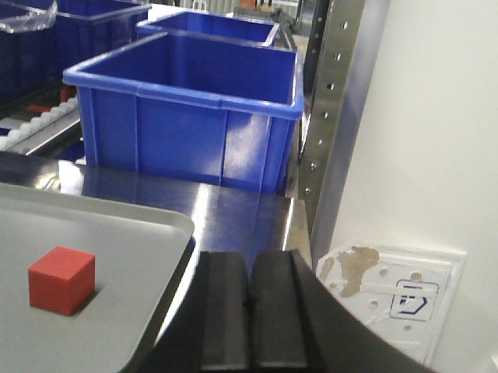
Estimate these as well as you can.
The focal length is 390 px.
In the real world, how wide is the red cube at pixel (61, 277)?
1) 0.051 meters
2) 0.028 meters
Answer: 1)
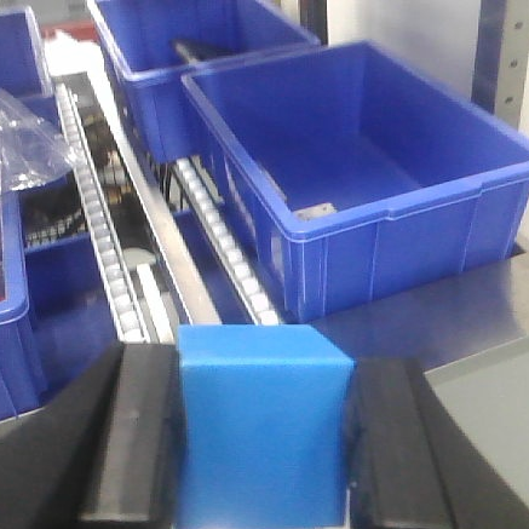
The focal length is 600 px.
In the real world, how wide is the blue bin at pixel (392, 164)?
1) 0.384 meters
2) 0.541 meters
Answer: 1)
